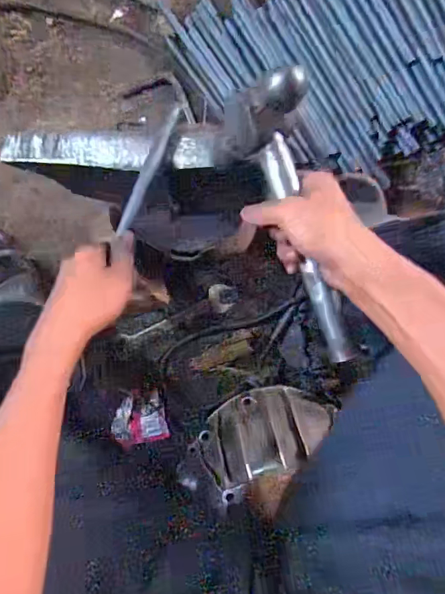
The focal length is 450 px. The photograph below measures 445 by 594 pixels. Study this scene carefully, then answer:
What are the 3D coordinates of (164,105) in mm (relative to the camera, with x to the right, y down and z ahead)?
(-108, -356, 840)

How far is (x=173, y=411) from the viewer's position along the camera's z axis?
84.7cm

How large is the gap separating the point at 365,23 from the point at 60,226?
64.5 cm

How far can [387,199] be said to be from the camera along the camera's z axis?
2.733 feet

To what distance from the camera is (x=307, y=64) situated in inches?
31.60

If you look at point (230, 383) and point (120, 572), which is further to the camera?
point (230, 383)

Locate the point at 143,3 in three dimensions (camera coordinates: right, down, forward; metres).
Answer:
(-0.151, -0.560, 0.862)

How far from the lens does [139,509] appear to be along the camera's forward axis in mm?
711

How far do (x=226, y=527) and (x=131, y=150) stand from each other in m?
0.52

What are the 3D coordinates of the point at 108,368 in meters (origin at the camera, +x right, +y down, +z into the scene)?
(-0.208, 0.131, 0.828)

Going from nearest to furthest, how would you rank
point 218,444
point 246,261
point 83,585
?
point 83,585 < point 218,444 < point 246,261

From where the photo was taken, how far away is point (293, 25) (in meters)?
0.80

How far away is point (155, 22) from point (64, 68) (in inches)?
7.70

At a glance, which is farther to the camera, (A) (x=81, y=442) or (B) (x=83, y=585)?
(A) (x=81, y=442)

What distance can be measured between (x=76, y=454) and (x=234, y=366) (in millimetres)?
319

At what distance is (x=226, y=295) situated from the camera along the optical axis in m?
0.85

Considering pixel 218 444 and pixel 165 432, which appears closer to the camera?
pixel 218 444

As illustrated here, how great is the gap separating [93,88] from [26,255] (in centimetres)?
34.9

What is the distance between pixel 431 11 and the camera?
0.75 meters

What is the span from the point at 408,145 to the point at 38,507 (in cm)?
76.7

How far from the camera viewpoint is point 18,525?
11.12 inches

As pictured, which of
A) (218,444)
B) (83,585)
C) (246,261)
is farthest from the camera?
(246,261)

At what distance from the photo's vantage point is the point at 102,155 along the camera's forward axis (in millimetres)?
506
